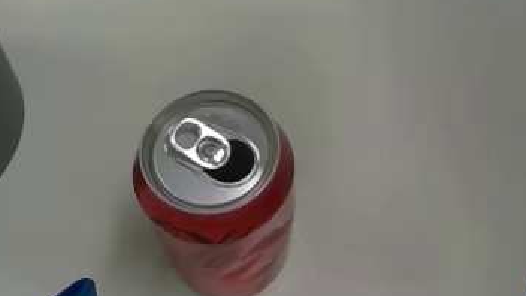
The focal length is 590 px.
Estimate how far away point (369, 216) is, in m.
0.356
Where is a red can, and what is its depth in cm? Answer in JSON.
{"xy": [221, 189], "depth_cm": 22.8}
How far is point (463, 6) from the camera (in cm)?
44.2
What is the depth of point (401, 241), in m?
0.349
